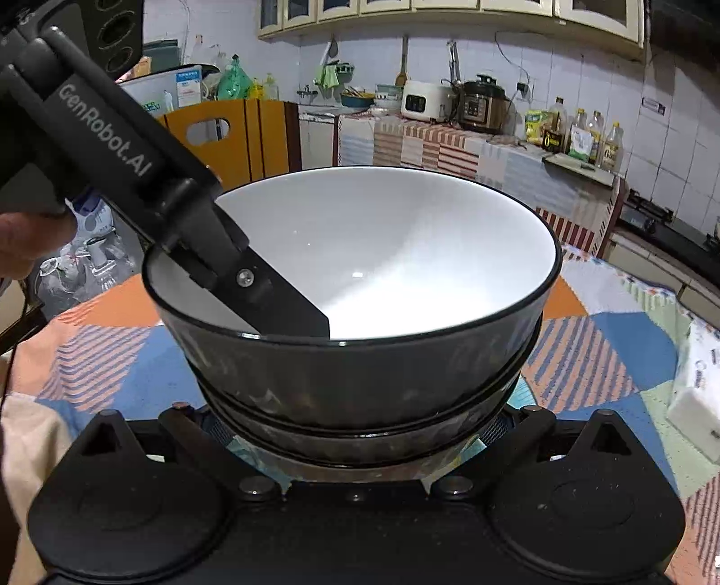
Prompt: Are the camera and the spot at 454,87 separated by more than 100 inches? Reply YES or NO.
Response: NO

Prompt: Are the camera and the spot at 222,474 separated by more than 1 inch? Reply YES or NO.
Response: YES

Prompt: Are the camera and the spot at 204,152 separated by more than 10 inches? Reply YES or NO.
Response: YES

Prompt: Are the camera and the spot at 141,394 separated by more than 7 inches? Reply YES or NO.
Response: YES

Prompt: Are the camera and the spot at 371,132 separated by more than 88 inches? Reply YES or NO.
Response: NO

Prompt: Are the camera and the spot at 370,123 separated by more than 100 inches? Reply YES or NO.
Response: NO

Prompt: What's the as-the-crow-flies distance from the spot at 530,51 to the spot at 370,123? No need to be exact.
Response: 35 inches

Prompt: i need the depth for the spot at 530,51
No need to be exact.
Response: 41 inches

